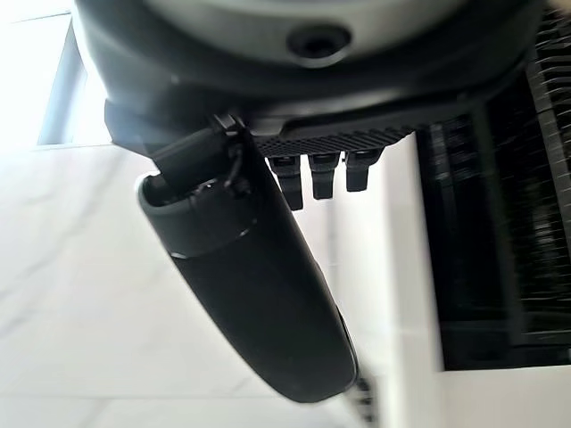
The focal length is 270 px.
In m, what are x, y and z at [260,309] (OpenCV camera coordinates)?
(-0.006, 0.021, 0.066)

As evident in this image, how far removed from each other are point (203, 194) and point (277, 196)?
1.7cm

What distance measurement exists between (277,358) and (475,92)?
75 millimetres

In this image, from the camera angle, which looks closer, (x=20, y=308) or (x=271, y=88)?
(x=271, y=88)

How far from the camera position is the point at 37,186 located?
2.886 feet

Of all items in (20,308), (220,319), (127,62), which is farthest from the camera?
(20,308)

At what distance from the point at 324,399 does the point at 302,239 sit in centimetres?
5.1

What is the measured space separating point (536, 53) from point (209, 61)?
1.784 feet

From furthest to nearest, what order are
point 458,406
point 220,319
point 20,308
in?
point 20,308 → point 458,406 → point 220,319

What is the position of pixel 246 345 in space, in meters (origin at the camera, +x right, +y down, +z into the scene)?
(-0.010, 0.031, 0.069)

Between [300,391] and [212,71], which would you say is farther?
[300,391]

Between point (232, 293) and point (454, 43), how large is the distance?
0.212 ft

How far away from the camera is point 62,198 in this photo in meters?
0.86

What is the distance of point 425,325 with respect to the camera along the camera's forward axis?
28.1 centimetres

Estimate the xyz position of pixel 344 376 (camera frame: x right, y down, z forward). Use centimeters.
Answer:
(1.8, 4.6, 8.0)

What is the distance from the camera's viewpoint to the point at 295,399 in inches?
3.13

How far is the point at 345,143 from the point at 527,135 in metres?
0.42

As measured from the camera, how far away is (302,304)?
0.224 feet

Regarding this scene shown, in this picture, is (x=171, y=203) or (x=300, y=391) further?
(x=300, y=391)

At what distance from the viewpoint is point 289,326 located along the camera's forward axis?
69 mm

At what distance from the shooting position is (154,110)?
0.05 meters

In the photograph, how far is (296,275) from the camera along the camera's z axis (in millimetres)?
66

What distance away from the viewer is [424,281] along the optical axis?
29.5 cm
